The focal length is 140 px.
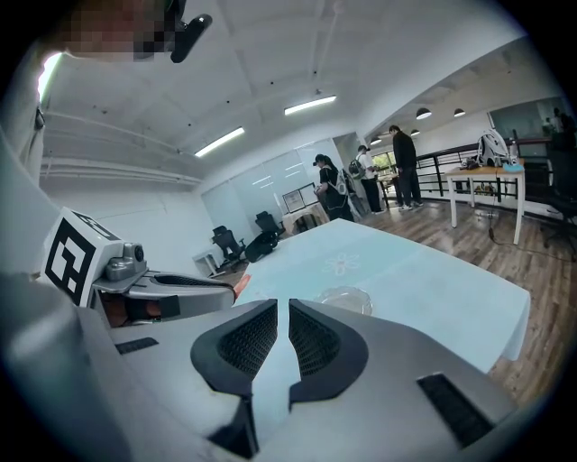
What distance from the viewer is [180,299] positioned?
91 millimetres

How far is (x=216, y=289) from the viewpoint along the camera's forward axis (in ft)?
0.42

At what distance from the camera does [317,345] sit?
0.07 meters

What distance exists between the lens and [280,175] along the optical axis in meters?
3.44

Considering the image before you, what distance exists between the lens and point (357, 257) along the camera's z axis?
49.8 cm

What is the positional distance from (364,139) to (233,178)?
400.5 centimetres

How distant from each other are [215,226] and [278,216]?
186.9 cm

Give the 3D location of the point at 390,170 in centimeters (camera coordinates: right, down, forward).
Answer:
(277.8, -159.5, 300.0)

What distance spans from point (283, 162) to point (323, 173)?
1774 millimetres

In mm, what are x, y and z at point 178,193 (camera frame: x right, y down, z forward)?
(-2754, -913, 2810)

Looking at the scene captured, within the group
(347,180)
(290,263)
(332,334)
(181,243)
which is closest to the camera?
(332,334)

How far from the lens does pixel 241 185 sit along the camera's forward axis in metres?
3.45

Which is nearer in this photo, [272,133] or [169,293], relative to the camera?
[169,293]

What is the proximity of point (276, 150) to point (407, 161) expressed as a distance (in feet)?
9.85

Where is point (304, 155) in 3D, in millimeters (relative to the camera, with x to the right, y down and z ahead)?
(435, -1992, 3371)

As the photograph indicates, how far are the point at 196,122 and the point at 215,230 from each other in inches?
97.08

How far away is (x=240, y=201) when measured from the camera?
3536 mm

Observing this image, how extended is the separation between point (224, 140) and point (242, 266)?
2.78 metres

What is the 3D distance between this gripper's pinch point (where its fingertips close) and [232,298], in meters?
0.07

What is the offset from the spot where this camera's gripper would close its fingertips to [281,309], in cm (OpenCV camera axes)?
(-1.3, 20.1, 29.4)

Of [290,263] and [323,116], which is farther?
[323,116]

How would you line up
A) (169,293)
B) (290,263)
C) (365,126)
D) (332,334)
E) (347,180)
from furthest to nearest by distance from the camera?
(365,126), (347,180), (290,263), (169,293), (332,334)

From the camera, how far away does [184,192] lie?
3030 millimetres

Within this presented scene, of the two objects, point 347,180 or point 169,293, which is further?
point 347,180

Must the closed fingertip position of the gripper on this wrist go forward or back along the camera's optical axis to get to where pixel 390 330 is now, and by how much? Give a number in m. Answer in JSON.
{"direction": "back", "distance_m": 0.052}

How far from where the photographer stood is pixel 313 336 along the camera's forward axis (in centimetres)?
7.5

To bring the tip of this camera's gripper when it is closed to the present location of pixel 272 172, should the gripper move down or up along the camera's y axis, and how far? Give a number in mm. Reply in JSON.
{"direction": "up", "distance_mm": 1560}
